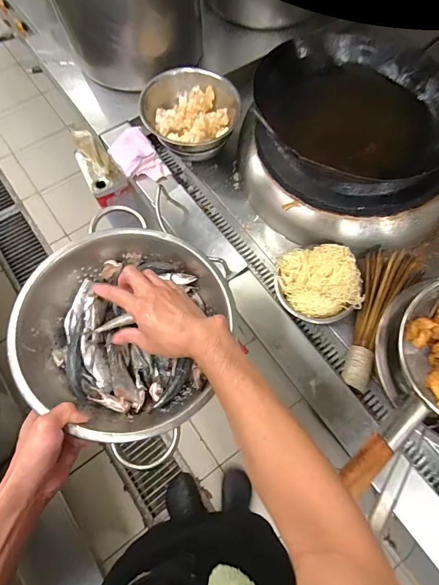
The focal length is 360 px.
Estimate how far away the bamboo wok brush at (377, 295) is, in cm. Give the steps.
Edge pixels: (411, 252), (347, 385)
Physical span parallel to the image plane ≈ 28.5 cm
Span in pixels = √((411 - 347)² + (385 - 252)²) = 148 px
Distance from the camera = focal length × physical span / span in pixels = 360 × 28.5 / 148 = 69.3 cm
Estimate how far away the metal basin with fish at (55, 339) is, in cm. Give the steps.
Edge pixels: (191, 245), (69, 434)
Physical span parallel to the image plane ≈ 30.2 cm
Span in pixels = √((191 - 69)² + (434 - 245)²) = 225 px
Distance from the camera = focal length × physical span / span in pixels = 360 × 30.2 / 225 = 48.3 cm
